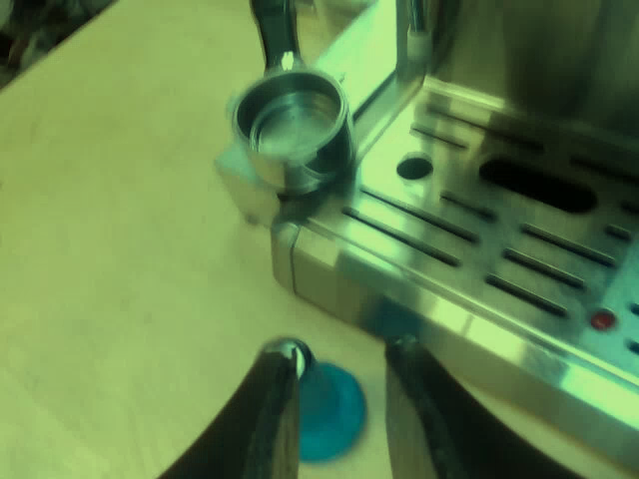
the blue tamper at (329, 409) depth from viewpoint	28.1 centimeters
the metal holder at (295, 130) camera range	32.3 centimeters
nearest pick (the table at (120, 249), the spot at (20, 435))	The spot at (20, 435)
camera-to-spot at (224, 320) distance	34.9 centimeters
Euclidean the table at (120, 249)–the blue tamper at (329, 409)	19.2 centimeters
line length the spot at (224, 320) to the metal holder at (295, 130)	11.5 centimeters
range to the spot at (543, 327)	24.9 centimeters
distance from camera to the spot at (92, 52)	53.3 centimeters
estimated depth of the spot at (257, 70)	47.3 centimeters
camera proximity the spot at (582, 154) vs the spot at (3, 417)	The spot at (582, 154)
